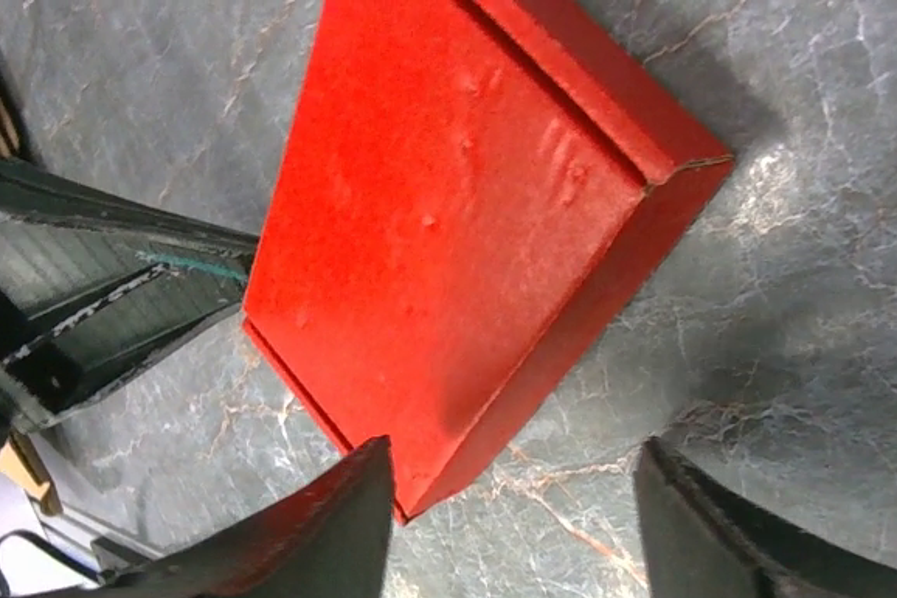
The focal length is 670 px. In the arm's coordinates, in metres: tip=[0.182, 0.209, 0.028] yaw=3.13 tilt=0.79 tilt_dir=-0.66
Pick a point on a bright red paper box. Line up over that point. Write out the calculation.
Bright red paper box: at (498, 179)
Going straight down, the gripper lands at: (575, 410)
Offset right in the image ~ -0.001 m
Offset up in the image ~ 0.059 m
Image right, in the arm's axes = (cos(yaw), sin(yaw)) = (cos(3.13), sin(3.13)) = (-1.000, 0.012)
Image up, in the arm's axes = (-sin(yaw), cos(yaw)) = (-0.012, -1.000)
Move = offset right * image right + offset up * image up = -0.001 * (-1.000, 0.012) + 0.059 * (-0.012, -1.000) = (0.000, -0.059) m
Goal = tip + move = (0.182, 0.209) + (0.000, -0.059) = (0.182, 0.150) m
Distance to move = sqrt(0.000**2 + (-0.059)**2) = 0.059 m
Lined up to begin with (within 0.02 m)? 0.059 >= 0.02, so no
